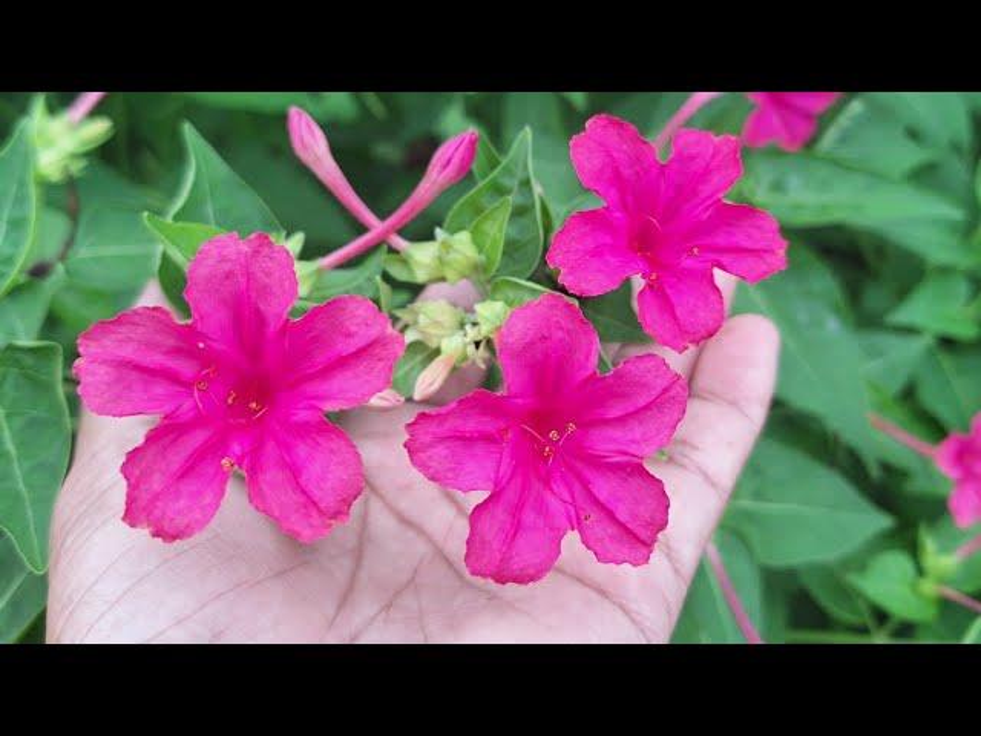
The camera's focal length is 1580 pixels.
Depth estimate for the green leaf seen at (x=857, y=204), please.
Close to 25.8 centimeters.

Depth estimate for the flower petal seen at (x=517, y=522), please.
Close to 20.1 centimeters.

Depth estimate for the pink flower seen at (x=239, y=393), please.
Close to 20.6 centimeters.

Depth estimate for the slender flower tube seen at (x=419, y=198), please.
Close to 21.9 centimeters.

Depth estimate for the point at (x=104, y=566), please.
Close to 21.1 centimeters.

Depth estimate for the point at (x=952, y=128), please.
Close to 29.0 centimeters.

